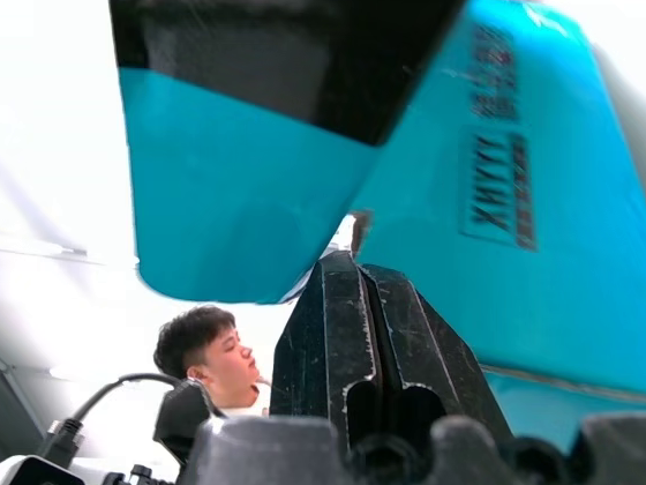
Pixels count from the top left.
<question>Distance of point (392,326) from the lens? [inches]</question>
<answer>2.6 inches</answer>
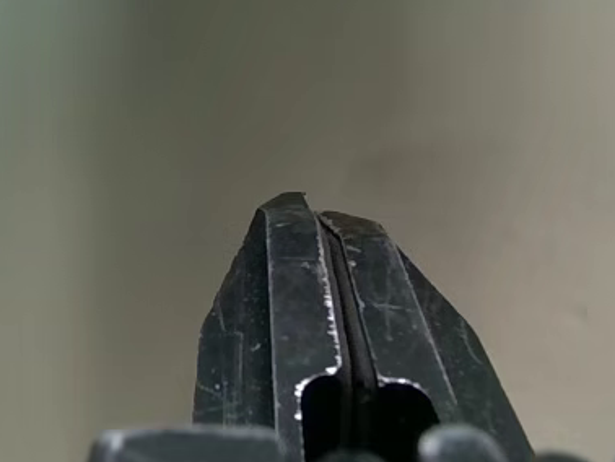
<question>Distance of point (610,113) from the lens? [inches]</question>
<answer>3.8 inches</answer>
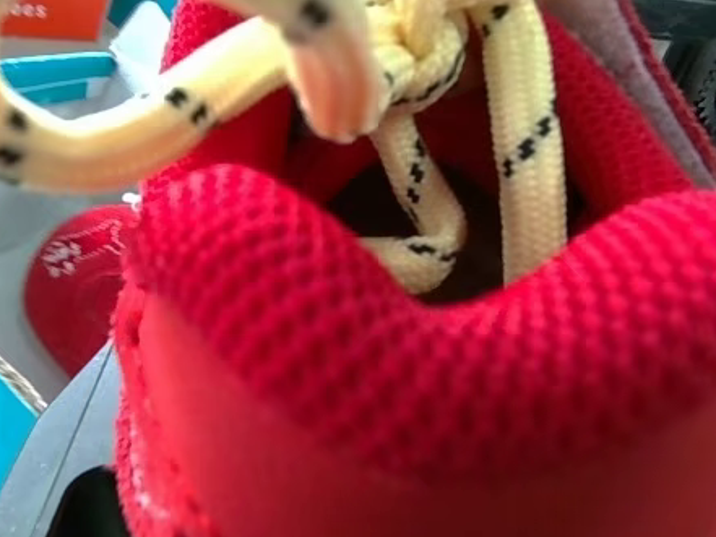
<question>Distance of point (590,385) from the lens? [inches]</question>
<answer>1.9 inches</answer>
